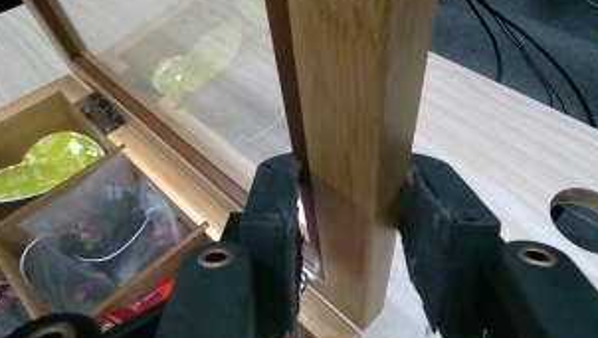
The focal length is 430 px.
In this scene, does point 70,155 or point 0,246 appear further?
point 70,155

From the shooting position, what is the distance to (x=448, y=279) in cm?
7.5

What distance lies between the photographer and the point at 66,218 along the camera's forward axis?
0.198 meters

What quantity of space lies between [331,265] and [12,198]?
159 mm

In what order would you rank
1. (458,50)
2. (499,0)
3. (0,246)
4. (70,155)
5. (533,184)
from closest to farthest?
(0,246)
(70,155)
(533,184)
(458,50)
(499,0)

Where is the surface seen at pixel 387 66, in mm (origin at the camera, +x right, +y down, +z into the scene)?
(13, -15, 63)

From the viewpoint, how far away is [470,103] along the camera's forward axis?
0.342m

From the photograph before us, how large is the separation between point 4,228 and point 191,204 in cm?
8.2

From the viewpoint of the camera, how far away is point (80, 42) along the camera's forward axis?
0.241 metres

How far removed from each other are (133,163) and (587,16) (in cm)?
180.5

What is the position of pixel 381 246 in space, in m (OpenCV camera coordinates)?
(0.020, 0.018, 0.102)

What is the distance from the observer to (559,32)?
1453 millimetres

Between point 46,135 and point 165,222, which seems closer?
point 165,222

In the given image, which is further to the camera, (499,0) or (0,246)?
(499,0)

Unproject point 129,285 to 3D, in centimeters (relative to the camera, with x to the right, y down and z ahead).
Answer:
(-6.7, 4.6, 17.4)

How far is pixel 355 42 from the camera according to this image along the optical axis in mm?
64

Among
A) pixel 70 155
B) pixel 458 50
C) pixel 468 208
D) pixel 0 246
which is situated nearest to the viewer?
pixel 468 208

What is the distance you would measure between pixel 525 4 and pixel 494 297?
182.8cm

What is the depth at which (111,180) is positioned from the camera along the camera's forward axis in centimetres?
21.1

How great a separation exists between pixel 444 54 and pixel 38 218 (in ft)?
4.628

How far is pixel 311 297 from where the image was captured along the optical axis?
0.549 ft

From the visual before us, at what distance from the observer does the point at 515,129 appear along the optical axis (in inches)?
12.64

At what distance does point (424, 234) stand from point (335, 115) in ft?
0.097
